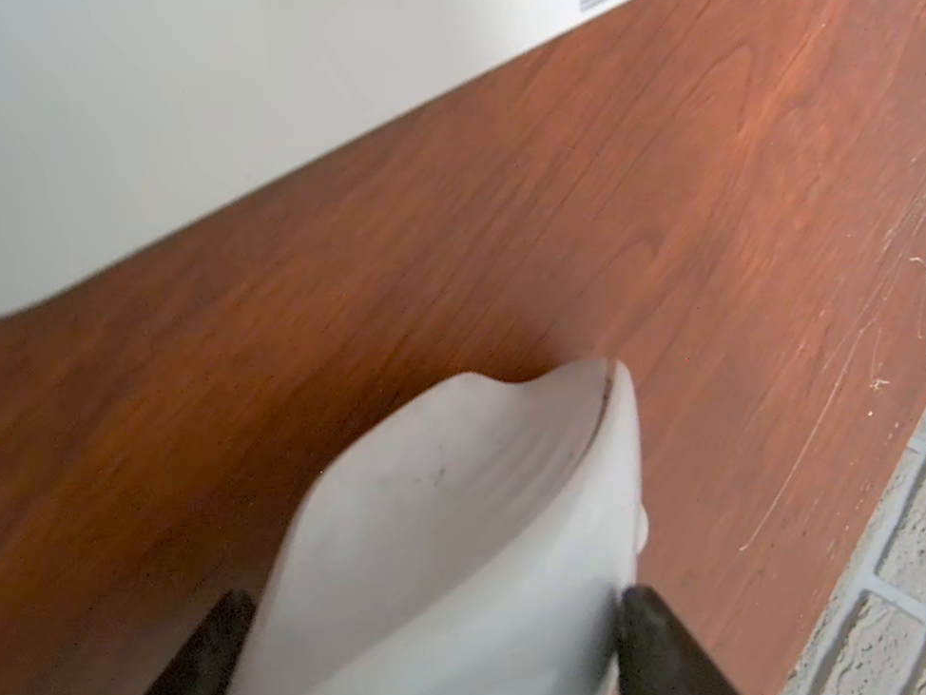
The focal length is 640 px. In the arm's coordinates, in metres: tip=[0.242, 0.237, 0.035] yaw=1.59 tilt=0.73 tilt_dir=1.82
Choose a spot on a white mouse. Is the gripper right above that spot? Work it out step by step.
White mouse: pixel (454, 495)
Spot straight below the gripper: (451, 630)
Offset right in the picture ≈ -0.001 m
Offset up in the picture ≈ 0.023 m
Picture right, in the arm's axes = (cos(yaw), sin(yaw)) = (cos(1.59), sin(1.59)) = (-0.019, 1.000)
Picture up, in the arm's axes = (-sin(yaw), cos(yaw)) = (-1.000, -0.019)
Move = offset right × picture right + offset up × picture up = -0.001 × (-0.019, 1.000) + 0.023 × (-1.000, -0.019) = (-0.023, -0.001) m
New position = tip + move = (0.242, 0.237) + (-0.023, -0.001) = (0.219, 0.236) m
Length of the move = √((-0.023)² + (-0.001)²) = 0.023 m
Lined up (within 0.02 m)? 0.023 ≥ 0.02, so no
